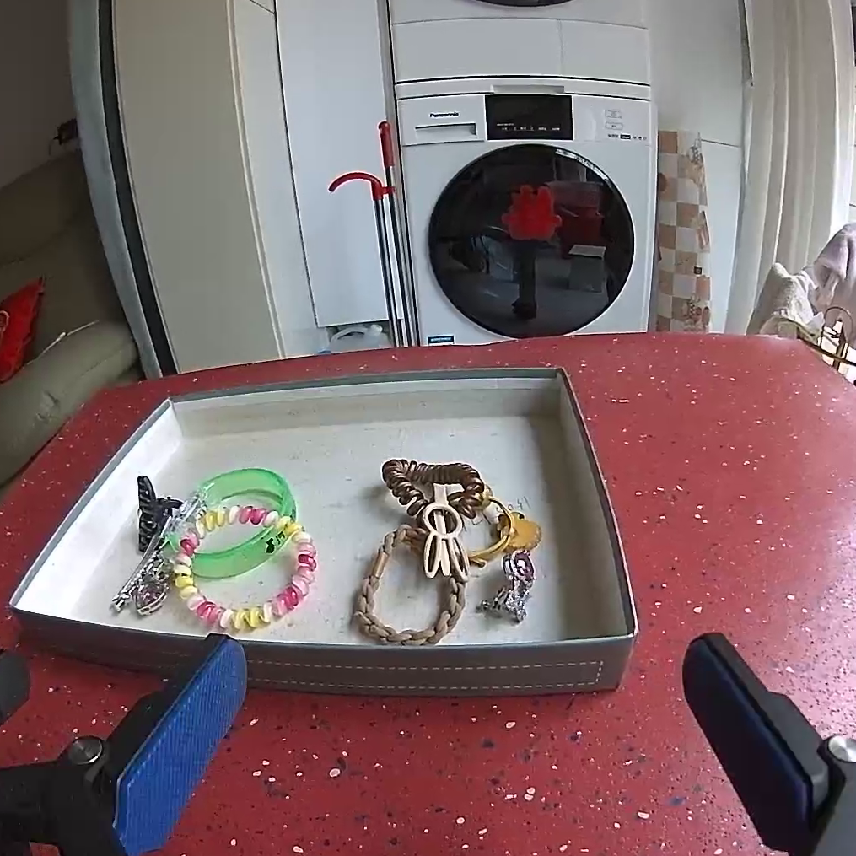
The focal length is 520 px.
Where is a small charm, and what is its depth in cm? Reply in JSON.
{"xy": [511, 599], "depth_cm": 21.4}
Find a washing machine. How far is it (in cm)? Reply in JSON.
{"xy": [487, 149], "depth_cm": 98.1}
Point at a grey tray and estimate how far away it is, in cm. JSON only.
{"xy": [329, 435], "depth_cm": 34.3}
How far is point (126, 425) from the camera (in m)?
0.40
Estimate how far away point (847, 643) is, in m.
0.18
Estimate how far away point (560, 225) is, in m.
1.09
